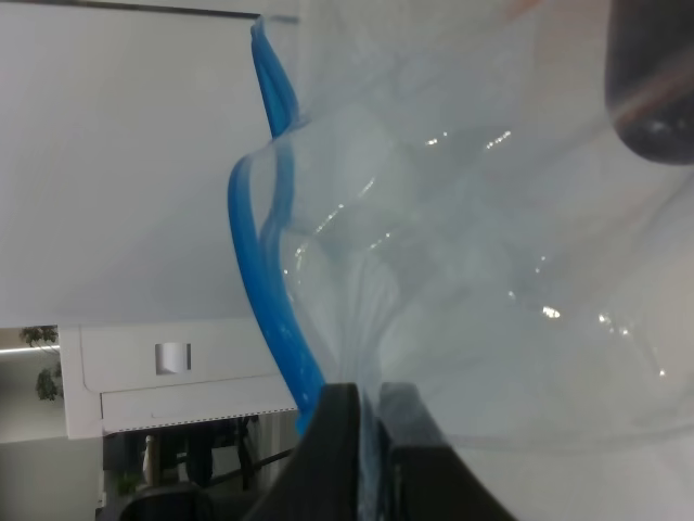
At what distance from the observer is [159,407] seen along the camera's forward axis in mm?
1475

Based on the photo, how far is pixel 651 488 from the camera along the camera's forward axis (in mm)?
99

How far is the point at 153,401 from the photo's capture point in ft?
4.820
